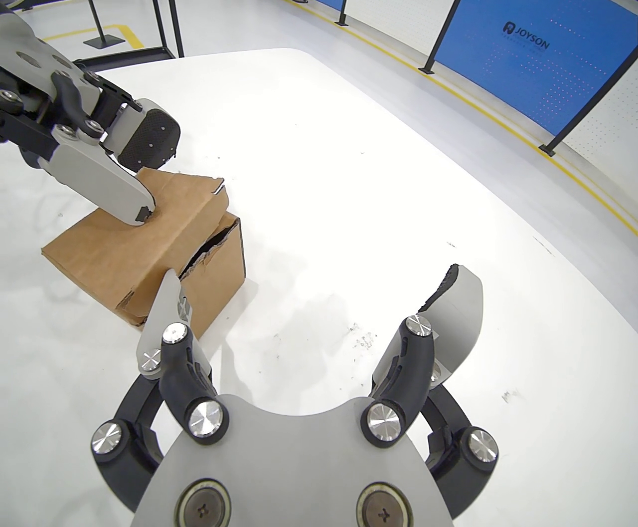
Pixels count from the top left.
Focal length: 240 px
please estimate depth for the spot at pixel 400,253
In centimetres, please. Around 26.1 centimetres
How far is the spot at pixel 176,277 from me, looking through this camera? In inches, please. Around 4.9 inches
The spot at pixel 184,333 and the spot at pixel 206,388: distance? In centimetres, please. Around 2.3 centimetres
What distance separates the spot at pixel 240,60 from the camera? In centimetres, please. Around 46.8 centimetres
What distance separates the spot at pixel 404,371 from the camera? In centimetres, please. Around 7.0 centimetres
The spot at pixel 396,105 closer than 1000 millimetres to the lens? Nope
